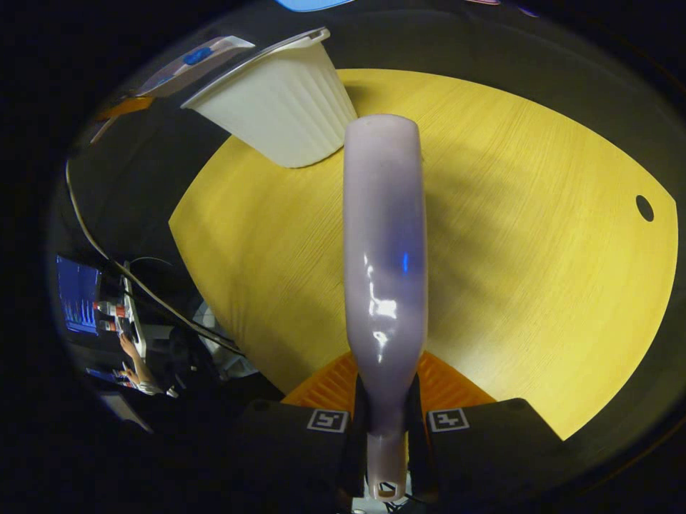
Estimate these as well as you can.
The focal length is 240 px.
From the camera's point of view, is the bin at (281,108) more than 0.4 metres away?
No
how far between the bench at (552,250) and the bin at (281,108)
Around 0.381 metres
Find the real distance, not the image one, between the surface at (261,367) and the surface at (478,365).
Around 0.326 metres
